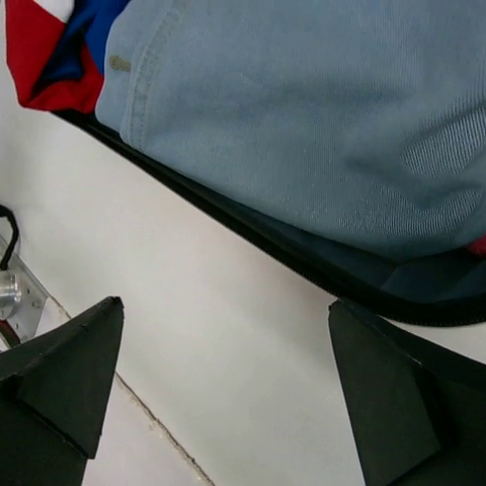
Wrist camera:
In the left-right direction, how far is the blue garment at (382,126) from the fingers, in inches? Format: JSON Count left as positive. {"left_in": -2.8}
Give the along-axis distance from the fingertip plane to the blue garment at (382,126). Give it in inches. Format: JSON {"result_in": 3.1}
